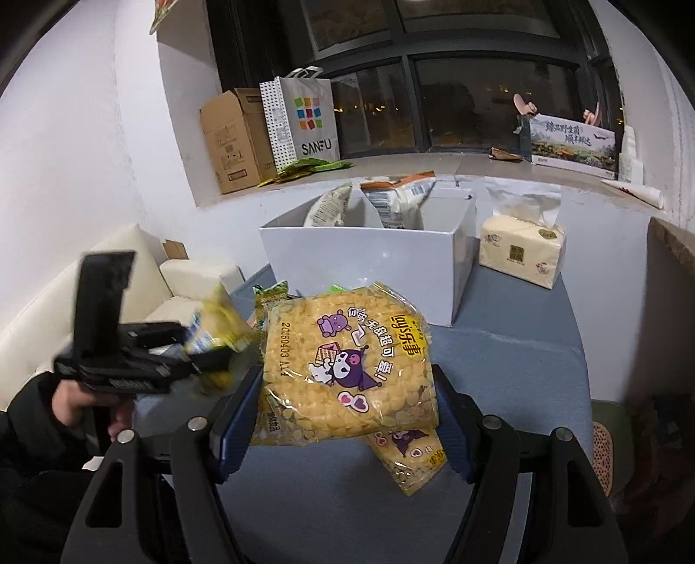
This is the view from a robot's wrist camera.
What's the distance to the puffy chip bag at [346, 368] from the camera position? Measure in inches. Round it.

4 inches

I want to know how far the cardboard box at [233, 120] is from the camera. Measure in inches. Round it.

28 inches

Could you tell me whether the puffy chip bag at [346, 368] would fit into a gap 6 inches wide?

Yes

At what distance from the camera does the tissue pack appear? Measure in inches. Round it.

12 inches

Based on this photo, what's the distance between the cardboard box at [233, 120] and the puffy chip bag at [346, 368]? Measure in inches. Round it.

38 inches

